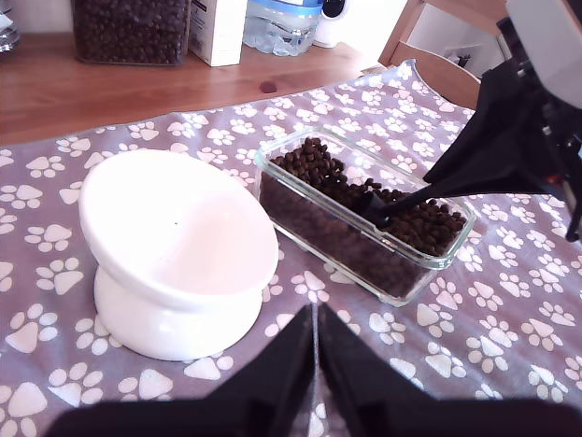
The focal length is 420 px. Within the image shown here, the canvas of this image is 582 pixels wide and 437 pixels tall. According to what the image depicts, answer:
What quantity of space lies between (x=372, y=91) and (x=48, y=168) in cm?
49.8

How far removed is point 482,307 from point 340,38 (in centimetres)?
65.2

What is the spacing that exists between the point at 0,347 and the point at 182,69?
461 mm

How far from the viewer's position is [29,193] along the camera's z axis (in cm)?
36.3

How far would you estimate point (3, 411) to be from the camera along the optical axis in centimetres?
23.3

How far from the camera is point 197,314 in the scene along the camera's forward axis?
247 mm

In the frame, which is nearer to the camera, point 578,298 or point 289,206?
point 289,206

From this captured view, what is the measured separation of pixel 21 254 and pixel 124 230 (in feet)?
0.325

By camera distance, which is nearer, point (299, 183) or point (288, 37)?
point (299, 183)

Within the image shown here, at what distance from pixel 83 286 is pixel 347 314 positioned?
19.9 cm

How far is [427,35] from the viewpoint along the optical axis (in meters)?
1.027

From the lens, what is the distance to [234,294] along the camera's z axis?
254 mm

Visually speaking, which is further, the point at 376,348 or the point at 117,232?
the point at 376,348

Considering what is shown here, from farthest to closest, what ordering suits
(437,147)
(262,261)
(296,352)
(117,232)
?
(437,147) → (262,261) → (117,232) → (296,352)

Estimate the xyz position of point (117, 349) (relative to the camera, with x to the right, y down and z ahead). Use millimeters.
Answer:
(-113, 85, 277)

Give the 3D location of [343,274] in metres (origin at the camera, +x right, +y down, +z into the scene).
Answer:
(0.046, 0.050, 0.372)

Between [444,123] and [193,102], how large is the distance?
38.8 cm

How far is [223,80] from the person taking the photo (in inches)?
24.44

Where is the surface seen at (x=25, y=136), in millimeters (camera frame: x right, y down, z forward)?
(-260, -80, 424)

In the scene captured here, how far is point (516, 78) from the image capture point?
0.850 feet

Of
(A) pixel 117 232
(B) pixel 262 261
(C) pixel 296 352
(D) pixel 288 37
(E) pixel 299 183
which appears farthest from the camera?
(D) pixel 288 37

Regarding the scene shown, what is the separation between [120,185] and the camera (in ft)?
0.910

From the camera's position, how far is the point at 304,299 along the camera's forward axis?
34.0 centimetres
